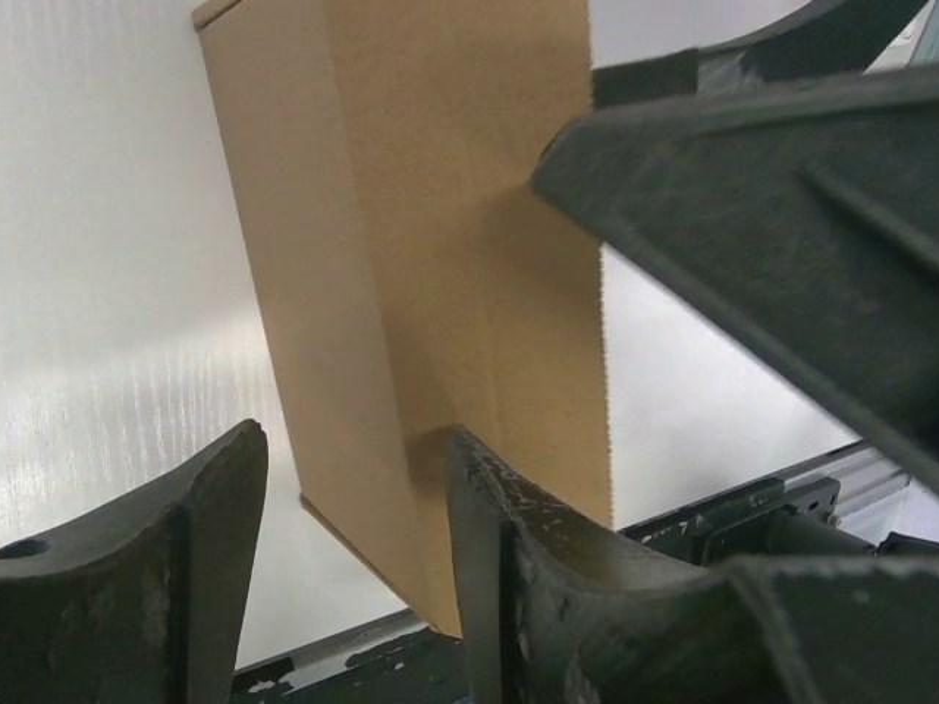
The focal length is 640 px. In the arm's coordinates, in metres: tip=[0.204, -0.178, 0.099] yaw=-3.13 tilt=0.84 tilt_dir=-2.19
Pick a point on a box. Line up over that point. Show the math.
Box: at (396, 101)
Where the gripper would land: (218, 349)
Gap right in the picture ≈ 0.000 m
Gap up in the picture ≈ 0.070 m
Picture right, in the arm's axes = (cos(yaw), sin(yaw)) = (cos(-3.13), sin(-3.13)) = (-1.000, -0.012)
Picture up, in the arm's axes = (-sin(yaw), cos(yaw)) = (0.012, -1.000)
Move = gap right × picture right + gap up × picture up = 0.000 × (-1.000, -0.012) + 0.070 × (0.012, -1.000) = (0.001, -0.070) m
Target = tip + move = (0.204, -0.178) + (0.001, -0.070) = (0.205, -0.248) m
Length of the move = √(0.001² + (-0.070)²) = 0.070 m
Lined up to begin with (within 0.02 m)? 0.070 ≥ 0.02, so no
